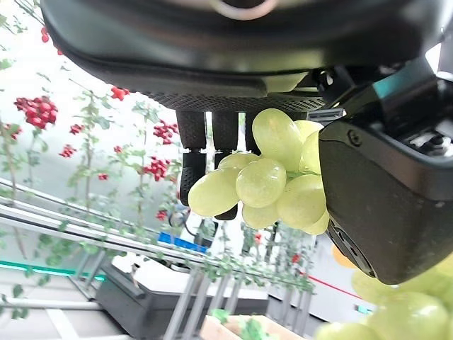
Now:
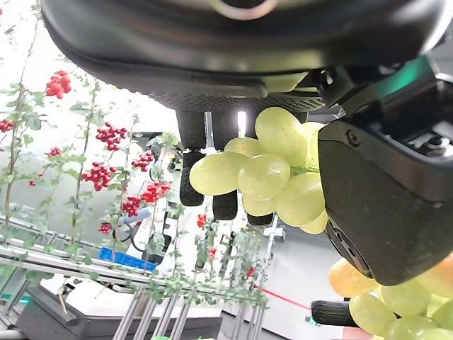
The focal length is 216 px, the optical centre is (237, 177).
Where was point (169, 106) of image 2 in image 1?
on the gripper
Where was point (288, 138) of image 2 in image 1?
moved
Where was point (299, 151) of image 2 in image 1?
moved
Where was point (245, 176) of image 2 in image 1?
moved
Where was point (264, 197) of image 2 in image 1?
moved
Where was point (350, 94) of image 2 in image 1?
on the gripper
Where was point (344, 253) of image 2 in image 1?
on the gripper
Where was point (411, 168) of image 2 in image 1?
on the gripper
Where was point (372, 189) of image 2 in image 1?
on the gripper
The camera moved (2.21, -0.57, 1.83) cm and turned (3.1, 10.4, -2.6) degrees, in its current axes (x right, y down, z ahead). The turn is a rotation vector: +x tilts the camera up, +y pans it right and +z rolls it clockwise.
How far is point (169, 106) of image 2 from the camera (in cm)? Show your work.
Match in image 1: it moves with the camera, so can't triangulate
Depth: about 9.8 cm
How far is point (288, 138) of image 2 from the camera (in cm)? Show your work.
Match in image 1: it moved, so can't triangulate
Depth: about 10.4 cm
